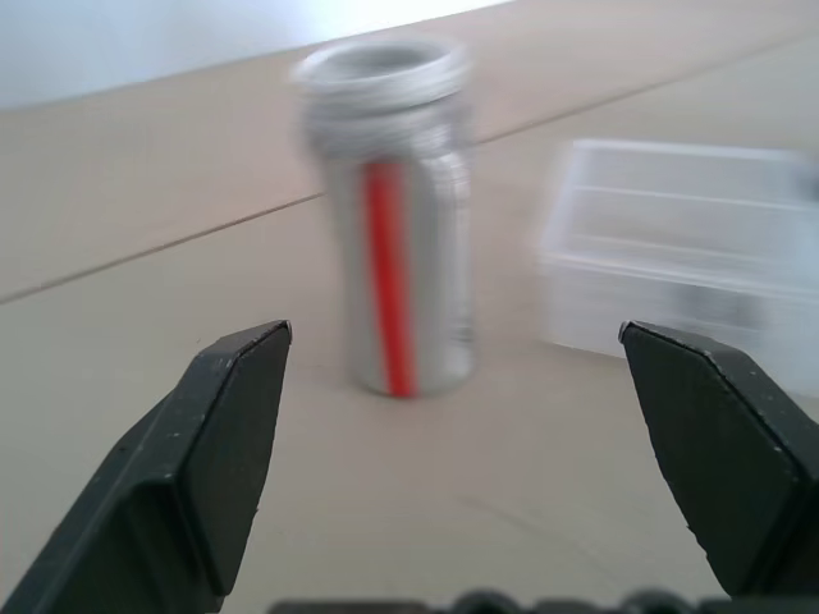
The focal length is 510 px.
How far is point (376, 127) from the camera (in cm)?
12.8
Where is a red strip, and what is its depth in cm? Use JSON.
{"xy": [381, 175], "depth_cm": 13.6}
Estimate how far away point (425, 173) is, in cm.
13.7
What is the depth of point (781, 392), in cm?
6.9
